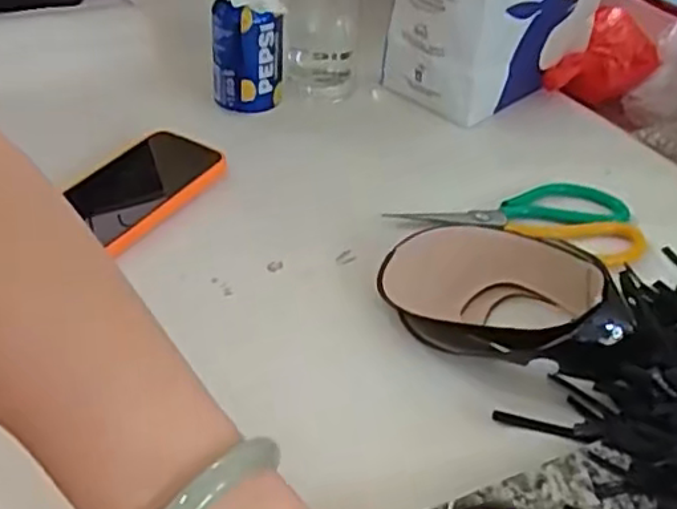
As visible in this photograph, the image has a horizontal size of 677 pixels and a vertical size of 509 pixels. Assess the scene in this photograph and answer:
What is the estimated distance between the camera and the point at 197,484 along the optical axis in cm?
24.3

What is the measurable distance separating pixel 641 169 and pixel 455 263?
24.4 centimetres

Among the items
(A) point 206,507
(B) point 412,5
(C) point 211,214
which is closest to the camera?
(A) point 206,507

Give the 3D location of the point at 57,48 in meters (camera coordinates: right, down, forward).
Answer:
(-0.290, -0.212, 0.752)

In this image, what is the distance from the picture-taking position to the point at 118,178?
25.20 inches

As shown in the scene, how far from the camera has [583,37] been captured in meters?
0.79

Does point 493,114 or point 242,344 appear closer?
point 242,344

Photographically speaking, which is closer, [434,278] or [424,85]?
[434,278]

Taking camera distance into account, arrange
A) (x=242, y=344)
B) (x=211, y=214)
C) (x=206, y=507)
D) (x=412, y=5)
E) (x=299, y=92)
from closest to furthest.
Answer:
1. (x=206, y=507)
2. (x=242, y=344)
3. (x=211, y=214)
4. (x=412, y=5)
5. (x=299, y=92)

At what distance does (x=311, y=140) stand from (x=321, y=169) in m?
0.06

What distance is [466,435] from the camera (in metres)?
0.43

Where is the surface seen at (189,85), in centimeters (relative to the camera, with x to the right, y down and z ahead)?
(-16.0, -18.1, 78.7)

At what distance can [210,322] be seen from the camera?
1.667 ft

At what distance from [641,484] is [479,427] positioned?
0.09 meters

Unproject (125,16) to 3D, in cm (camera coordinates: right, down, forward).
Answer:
(-22.3, -24.9, 76.4)

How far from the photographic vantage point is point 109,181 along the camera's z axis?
2.107 feet

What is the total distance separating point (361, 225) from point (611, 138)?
265mm

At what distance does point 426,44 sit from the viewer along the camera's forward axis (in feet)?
2.26

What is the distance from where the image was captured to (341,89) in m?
0.75

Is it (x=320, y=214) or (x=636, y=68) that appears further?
(x=636, y=68)

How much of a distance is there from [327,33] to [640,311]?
1.397 feet

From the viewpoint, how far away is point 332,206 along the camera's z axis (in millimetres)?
594

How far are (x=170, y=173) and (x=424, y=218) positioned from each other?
22.2 centimetres
